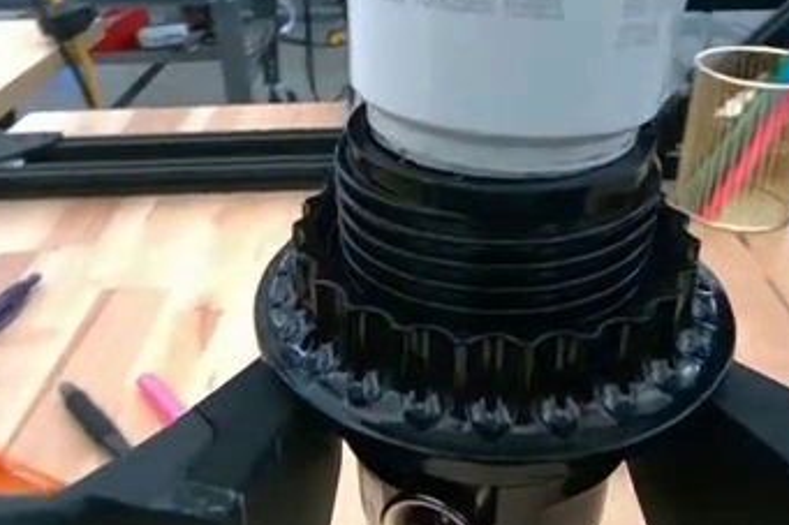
Q: Exercise: find the lateral displacement from the fingertips to the black ribbed socket near (491, 299). I need it in millimeters.
A: Close to 3 mm to the left.
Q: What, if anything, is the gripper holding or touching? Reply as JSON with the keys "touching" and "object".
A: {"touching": true, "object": "black ribbed part with a scalloped collar"}
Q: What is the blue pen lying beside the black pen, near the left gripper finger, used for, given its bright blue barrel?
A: The bright pen beside the black one is pink rather than blue, and it looks like it's for writing or marking.
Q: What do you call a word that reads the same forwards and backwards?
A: A word that reads the same in both directions is called a palindrome.
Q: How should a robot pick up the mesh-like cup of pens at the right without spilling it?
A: Grip it gently around its sides, keep it upright and move it slowly so the pens don't tip out.
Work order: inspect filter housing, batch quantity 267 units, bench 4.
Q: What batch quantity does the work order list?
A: The work order lists a batch quantity of 267 units.
Q: How much should the hand move up or down, in its own frame, to line up with the black ribbed socket near (491, 299)? I need it in millimeters.
A: Jog 24 mm up.
